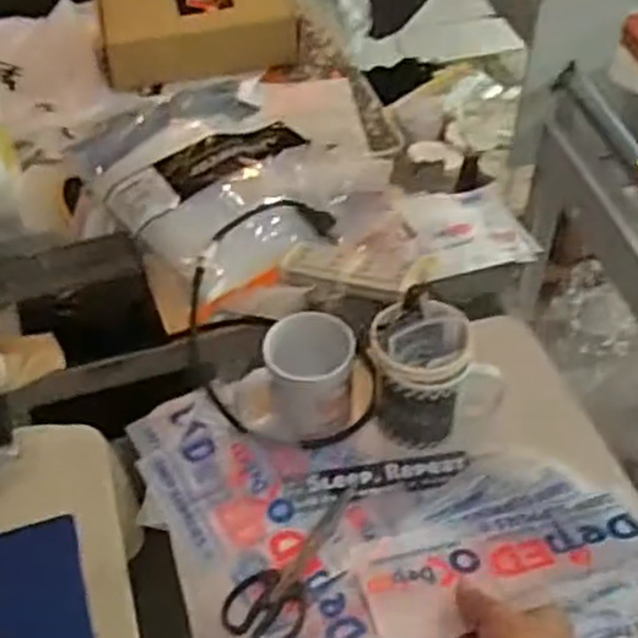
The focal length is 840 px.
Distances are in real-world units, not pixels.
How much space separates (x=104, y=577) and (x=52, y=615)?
0.15 metres

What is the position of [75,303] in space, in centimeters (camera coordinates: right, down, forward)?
(-40.1, -2.5, 137.3)

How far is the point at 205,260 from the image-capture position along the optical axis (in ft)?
2.98

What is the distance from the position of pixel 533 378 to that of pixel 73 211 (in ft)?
1.84

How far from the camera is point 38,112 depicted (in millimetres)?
1111

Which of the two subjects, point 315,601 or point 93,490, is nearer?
point 315,601

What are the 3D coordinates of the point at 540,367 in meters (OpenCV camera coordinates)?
(0.220, 0.049, 0.841)

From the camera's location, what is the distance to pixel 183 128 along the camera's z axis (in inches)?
39.60

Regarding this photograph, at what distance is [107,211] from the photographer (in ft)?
3.14

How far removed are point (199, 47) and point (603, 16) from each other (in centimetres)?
52.0

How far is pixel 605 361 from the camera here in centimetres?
134.0

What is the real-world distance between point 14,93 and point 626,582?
3.172 ft

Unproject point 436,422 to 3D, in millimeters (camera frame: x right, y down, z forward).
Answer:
(106, 94, 761)

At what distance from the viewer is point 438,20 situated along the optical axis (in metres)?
2.60

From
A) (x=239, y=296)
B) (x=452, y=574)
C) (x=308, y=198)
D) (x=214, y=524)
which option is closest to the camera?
(x=452, y=574)

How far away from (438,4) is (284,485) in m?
2.30

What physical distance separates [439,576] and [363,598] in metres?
0.06

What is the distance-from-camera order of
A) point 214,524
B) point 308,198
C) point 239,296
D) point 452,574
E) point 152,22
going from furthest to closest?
1. point 152,22
2. point 308,198
3. point 239,296
4. point 214,524
5. point 452,574

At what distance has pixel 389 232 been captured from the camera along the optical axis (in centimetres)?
94.5

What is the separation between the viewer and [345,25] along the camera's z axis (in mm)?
2175

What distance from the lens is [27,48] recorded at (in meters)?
1.22

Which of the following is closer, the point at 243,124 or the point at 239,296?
the point at 239,296
